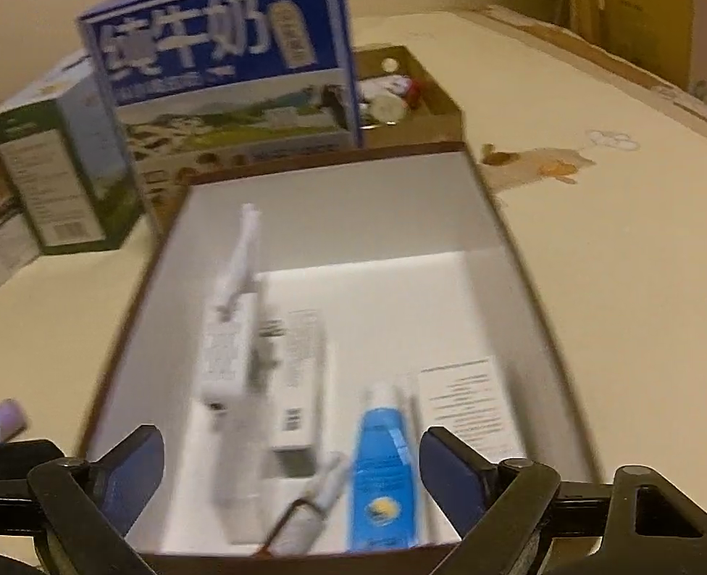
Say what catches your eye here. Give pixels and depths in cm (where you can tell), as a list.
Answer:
- milk carton (220,50): 41.5 cm
- open brown box (524,268)
- blue tube (381,478): 32.8 cm

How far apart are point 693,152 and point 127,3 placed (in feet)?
2.372

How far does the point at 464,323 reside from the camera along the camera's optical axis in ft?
1.475

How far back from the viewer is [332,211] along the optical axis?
489 millimetres

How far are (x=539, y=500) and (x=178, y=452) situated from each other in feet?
1.094

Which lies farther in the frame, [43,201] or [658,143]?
[658,143]

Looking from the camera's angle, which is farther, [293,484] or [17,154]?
[17,154]

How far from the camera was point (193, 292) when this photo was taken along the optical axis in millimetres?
437

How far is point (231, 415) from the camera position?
13.32 inches

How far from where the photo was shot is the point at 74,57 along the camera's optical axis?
0.624 meters

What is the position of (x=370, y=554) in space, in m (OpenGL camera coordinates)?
(0.009, -0.102, -0.191)

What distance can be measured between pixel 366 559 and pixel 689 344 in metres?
0.364

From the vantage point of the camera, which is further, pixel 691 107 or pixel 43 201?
pixel 691 107

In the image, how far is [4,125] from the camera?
0.500 meters

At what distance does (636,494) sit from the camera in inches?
3.08

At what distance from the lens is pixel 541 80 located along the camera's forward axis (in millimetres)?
852

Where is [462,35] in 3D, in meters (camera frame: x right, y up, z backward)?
(0.247, 0.542, -1.072)

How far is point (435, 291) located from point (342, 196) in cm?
11.9
